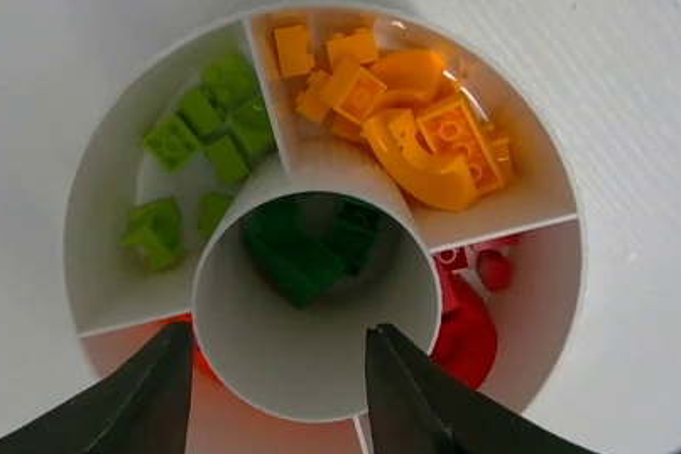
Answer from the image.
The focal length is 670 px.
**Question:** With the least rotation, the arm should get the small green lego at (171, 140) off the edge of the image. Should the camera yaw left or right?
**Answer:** right

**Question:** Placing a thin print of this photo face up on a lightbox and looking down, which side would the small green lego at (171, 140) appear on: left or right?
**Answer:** left

